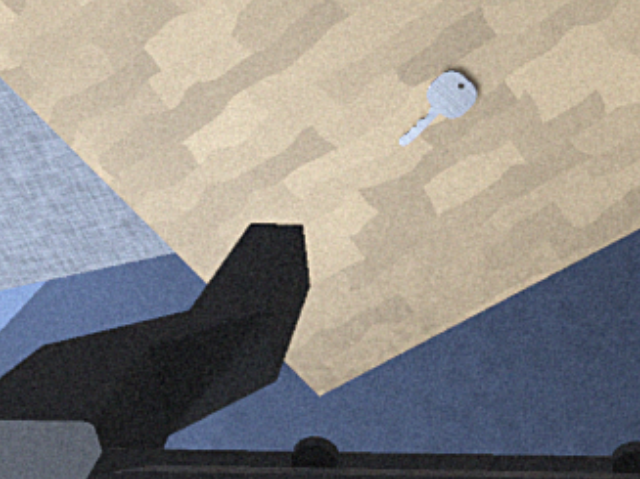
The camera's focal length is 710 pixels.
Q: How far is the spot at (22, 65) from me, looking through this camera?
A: 46.6 centimetres
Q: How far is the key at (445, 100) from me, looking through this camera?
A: 41.6 centimetres
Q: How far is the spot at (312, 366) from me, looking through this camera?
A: 55.5 centimetres
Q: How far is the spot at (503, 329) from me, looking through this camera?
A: 85.4 centimetres
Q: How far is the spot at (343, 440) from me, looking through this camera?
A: 80.8 centimetres
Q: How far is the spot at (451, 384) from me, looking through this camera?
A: 81.3 centimetres
